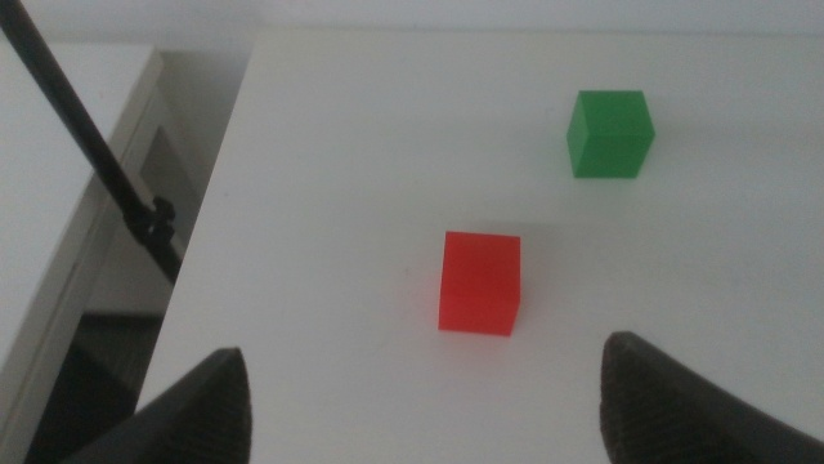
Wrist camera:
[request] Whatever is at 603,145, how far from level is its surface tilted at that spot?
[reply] 89 degrees.
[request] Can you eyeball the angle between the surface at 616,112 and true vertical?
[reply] 89 degrees.
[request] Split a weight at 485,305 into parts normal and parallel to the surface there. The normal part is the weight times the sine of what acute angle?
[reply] 2 degrees.
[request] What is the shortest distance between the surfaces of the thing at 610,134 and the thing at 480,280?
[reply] 0.108 m.
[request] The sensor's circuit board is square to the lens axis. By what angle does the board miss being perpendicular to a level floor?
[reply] 55 degrees.
